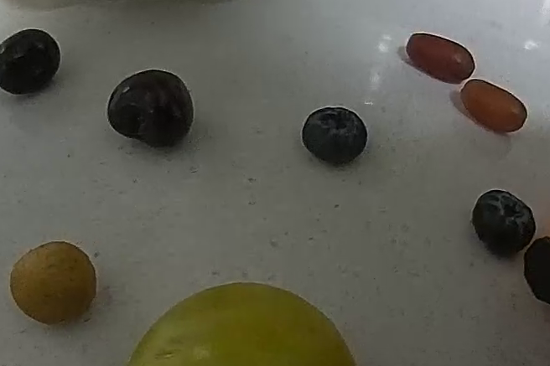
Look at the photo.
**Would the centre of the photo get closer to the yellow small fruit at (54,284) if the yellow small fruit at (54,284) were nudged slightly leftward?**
No.

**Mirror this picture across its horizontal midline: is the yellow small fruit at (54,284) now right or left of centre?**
Left.

